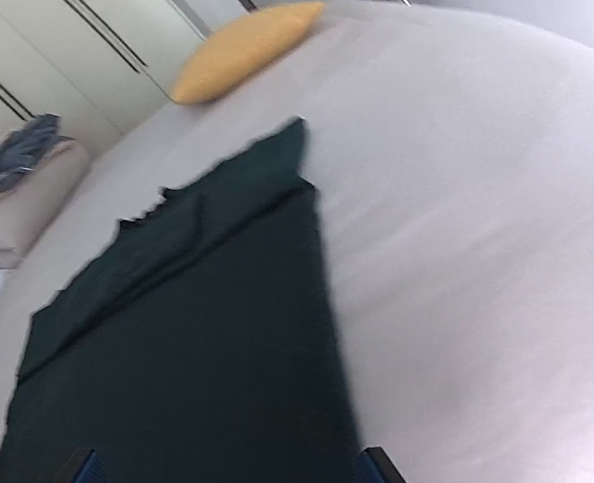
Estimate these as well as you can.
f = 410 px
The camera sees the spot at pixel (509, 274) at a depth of 194 millimeters.
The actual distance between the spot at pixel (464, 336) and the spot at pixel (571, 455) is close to 79 millimeters.
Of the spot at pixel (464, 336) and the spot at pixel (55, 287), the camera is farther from the spot at pixel (55, 287).
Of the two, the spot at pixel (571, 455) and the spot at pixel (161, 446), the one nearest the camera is the spot at pixel (571, 455).
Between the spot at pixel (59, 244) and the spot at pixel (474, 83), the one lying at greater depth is the spot at pixel (59, 244).
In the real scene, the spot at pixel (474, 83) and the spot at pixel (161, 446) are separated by 407 millimeters, point to point.
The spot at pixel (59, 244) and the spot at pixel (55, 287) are 290 millimeters apart.
